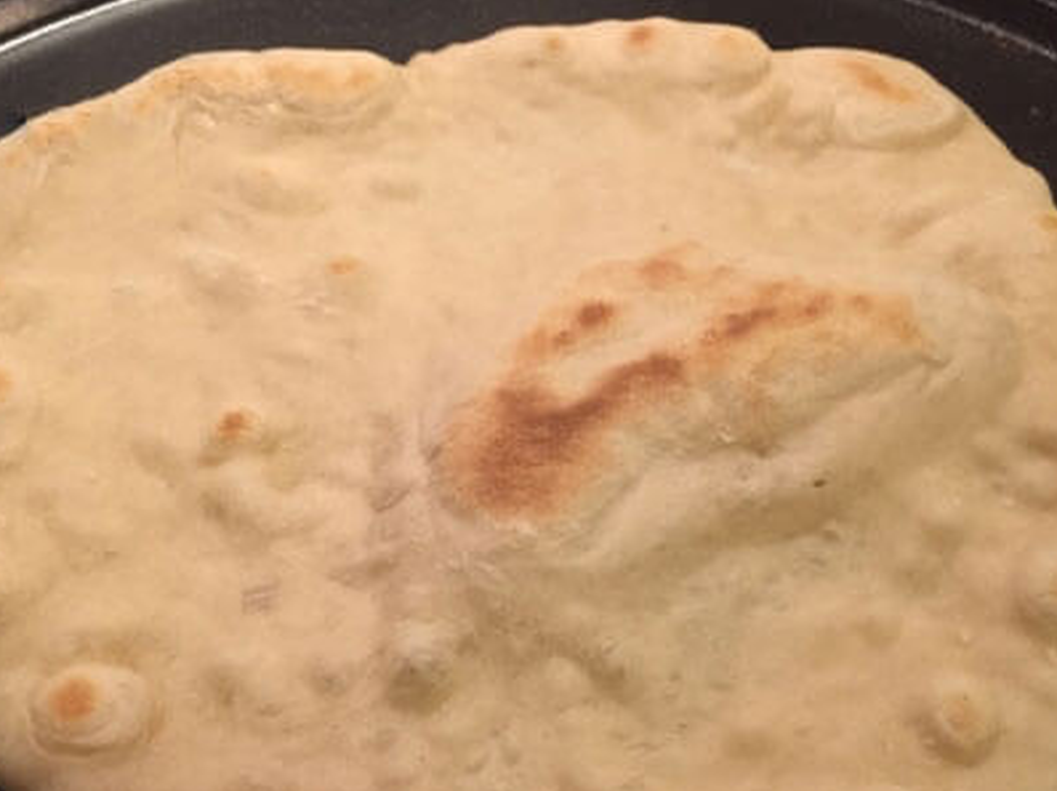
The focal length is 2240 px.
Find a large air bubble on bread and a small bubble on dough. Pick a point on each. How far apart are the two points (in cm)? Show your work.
Large air bubble on bread: pixel (714, 406), depth: about 37.7 cm
Small bubble on dough: pixel (91, 709), depth: about 35.7 cm
Offset across the image: about 11.2 cm
Depth offset = 37.7 - 35.7 = 2.0 cm
Total distance = sqrt(offset across the image^2 + depth offset^2) = sqrt(11.2^2 + 2.0^2) = 11.4 cm
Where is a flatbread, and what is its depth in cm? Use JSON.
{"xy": [541, 499], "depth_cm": 36.6}
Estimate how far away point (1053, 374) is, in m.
0.399
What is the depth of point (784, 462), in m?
0.377
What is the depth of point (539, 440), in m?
0.373
